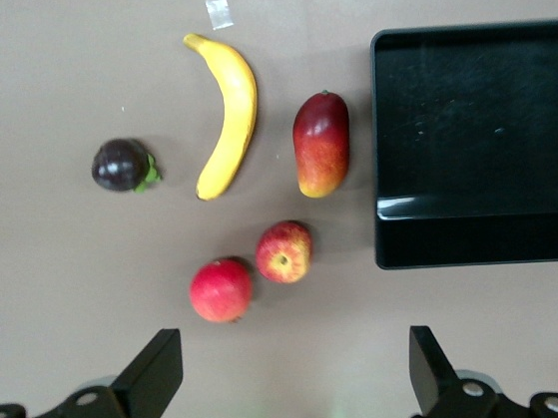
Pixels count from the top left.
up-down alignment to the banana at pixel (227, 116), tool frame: 4.7 in up
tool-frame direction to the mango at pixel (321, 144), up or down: up
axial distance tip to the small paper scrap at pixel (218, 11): 10.8 in
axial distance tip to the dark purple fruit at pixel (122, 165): 10.7 in
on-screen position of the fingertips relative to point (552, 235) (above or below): below
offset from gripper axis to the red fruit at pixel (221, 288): 4.5 in left, 3.4 in down
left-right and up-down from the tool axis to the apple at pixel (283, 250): 1.4 in left, 1.4 in down
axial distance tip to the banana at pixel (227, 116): 10.7 in
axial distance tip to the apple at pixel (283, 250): 11.4 in
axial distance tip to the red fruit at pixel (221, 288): 12.0 in
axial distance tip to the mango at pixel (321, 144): 10.0 in
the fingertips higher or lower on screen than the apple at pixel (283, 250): lower
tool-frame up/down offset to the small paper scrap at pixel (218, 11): 9.2 in up
